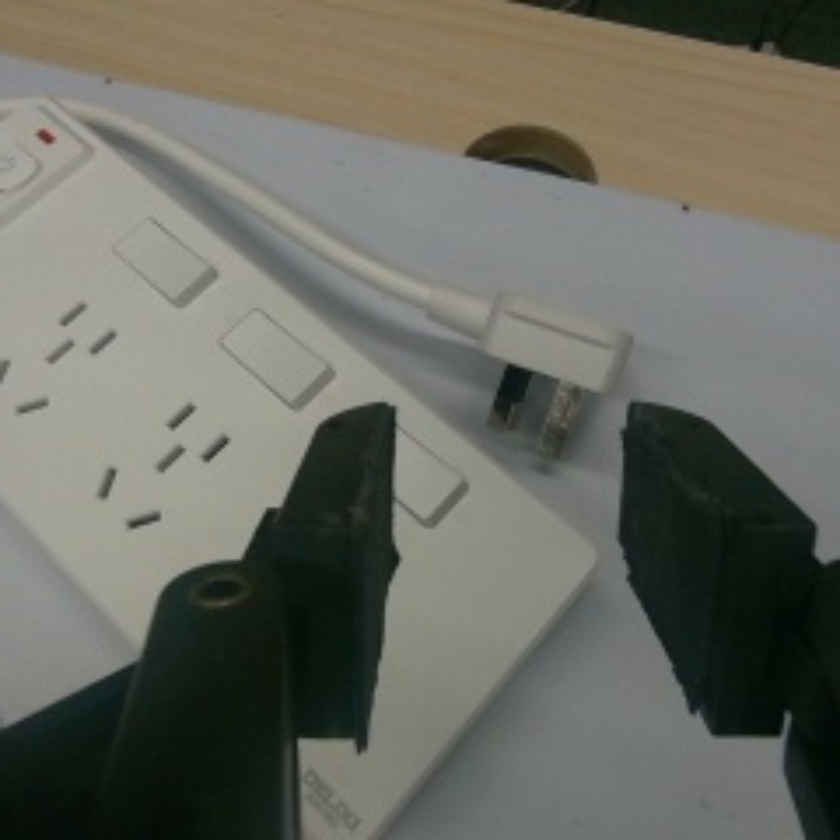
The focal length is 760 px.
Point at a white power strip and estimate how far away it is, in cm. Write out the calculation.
Position in the image: (120, 372)
Opposite edges: (67, 572), (330, 332)
Span in pixels = √((330 − 67)² + (572 − 332)²) = 356 px
Actual span ≈ 8.3 cm
Distance = focal length × actual span / span in pixels = 760 × 8.3 / 356 = 17.7 cm
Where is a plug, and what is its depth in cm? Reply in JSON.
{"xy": [554, 344], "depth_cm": 18.0}
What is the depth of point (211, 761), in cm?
5.3
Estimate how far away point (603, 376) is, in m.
0.18
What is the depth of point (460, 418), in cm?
21.0
